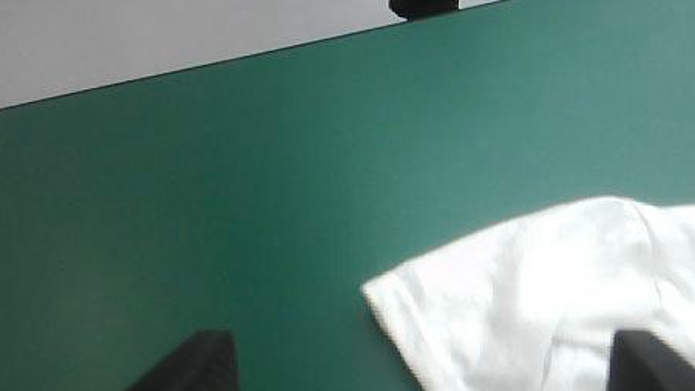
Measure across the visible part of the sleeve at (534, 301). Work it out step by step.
Actual span ≈ 14.1 cm
Edge pixels: (410, 366), (647, 243)
Apparent span = sqrt((647 - 410)^2 + (366 - 243)^2) = 267 px
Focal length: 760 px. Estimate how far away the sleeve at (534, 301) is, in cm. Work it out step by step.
Depth = focal length * actual span / apparent span = 760 * 14.1 / 267 = 40.1 cm
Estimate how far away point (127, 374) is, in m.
0.408
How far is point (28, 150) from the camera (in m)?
0.493
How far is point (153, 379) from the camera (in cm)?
9.8
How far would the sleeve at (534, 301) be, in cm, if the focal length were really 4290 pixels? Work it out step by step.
Depth = focal length * actual span / apparent span = 4290 * 14.1 / 267 = 226.6 cm
